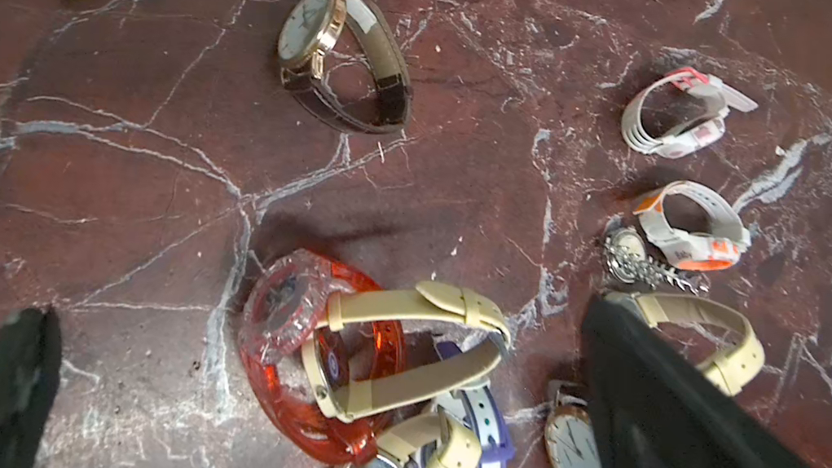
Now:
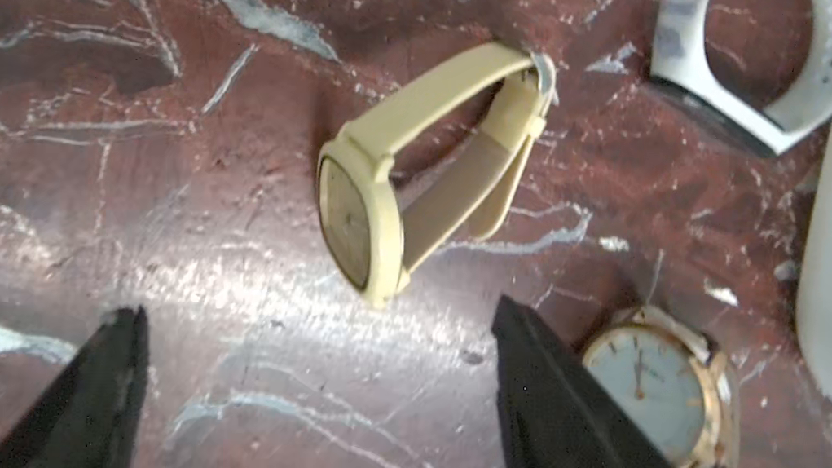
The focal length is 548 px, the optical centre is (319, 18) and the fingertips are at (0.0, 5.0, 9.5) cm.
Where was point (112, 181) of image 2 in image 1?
out of view
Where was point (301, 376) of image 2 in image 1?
[71, 100]
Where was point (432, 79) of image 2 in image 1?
out of view
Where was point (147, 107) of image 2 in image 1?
out of view
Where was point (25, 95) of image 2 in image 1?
out of view
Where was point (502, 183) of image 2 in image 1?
out of view
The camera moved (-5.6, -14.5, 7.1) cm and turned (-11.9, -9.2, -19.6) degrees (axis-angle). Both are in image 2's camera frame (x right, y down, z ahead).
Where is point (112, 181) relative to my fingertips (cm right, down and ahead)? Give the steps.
In image 1: out of view, so can't triangulate
Depth by eye ≈ 14.7 cm
Right of the camera ≈ -5.5 cm
Down from the camera ≈ 4.1 cm
Offset = (right, down, depth) − fingertips = (-5.5, 4.1, 14.7) − (0.0, 5.0, 9.5) = (-5.5, -0.9, 5.2) cm
Would closing now pinch that exact spot? no
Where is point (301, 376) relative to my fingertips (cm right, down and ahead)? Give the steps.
In image 1: (71, 100)
Lens distortion: small
With the camera's turn undone = (71, 100) rotated by (11.9, 9.2, 19.6) degrees = (175, -83)
Disparity in y = -83 − 376 = -459 px
Pixels from centre = -83 − 18 = -101 px
Depth = (focal length × move down − pixels from centre × move ahead) / disparity = (548 × (-14.5) − (-101) × 7.1) / (-459) = (-7946 − (-717.1)) / (-459) = -7228.9 / (-459) = 15.7 cm
Right of the camera ≈ -0.5 cm
Down from the camera ≈ 9.6 cm
Offset = (right, down, depth) − fingertips = (-0.5, 9.6, 15.7) − (0.0, 5.0, 9.5) = (-0.5, 4.6, 6.2) cm
Would closing now pinch that exact spot? no
